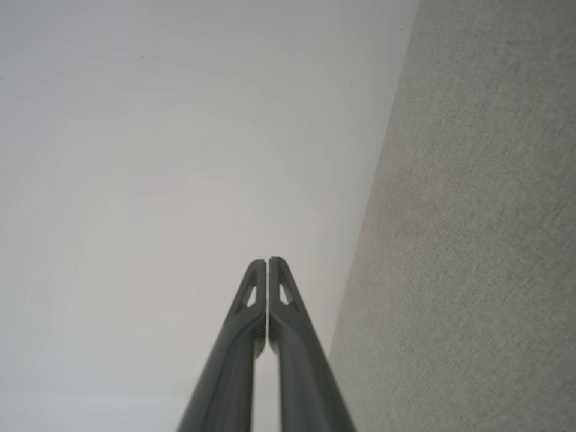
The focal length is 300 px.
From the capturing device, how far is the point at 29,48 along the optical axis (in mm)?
400

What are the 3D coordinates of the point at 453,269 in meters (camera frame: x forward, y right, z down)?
(0.227, 0.120, 0.039)

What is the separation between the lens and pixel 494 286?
7.44 inches

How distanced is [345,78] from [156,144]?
0.338 m

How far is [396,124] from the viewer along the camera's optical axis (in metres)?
0.352

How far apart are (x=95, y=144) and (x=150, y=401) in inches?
27.96

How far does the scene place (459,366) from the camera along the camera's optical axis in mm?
219

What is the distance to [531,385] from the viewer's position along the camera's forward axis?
16.3 centimetres

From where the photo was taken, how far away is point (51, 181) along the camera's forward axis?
1.613 feet

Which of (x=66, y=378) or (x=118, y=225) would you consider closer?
(x=118, y=225)

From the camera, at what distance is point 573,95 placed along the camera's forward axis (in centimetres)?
14.4

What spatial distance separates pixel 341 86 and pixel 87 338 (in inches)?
30.42

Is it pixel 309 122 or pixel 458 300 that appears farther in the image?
pixel 309 122

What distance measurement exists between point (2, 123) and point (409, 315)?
0.646 meters

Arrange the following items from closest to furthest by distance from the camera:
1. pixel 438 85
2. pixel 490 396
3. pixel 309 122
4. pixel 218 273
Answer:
1. pixel 490 396
2. pixel 438 85
3. pixel 309 122
4. pixel 218 273

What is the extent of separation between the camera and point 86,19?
0.399 meters

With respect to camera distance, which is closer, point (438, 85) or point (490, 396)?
point (490, 396)

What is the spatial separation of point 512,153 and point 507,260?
62 millimetres

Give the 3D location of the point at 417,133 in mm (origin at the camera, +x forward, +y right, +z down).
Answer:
(294, 123, -78)

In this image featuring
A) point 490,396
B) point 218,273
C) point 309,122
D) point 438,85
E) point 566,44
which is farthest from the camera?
point 218,273

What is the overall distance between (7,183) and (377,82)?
2.205ft

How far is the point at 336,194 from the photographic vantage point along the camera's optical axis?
0.609m

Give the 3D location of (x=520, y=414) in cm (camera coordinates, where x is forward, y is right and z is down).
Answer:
(17.0, 12.9, 11.1)
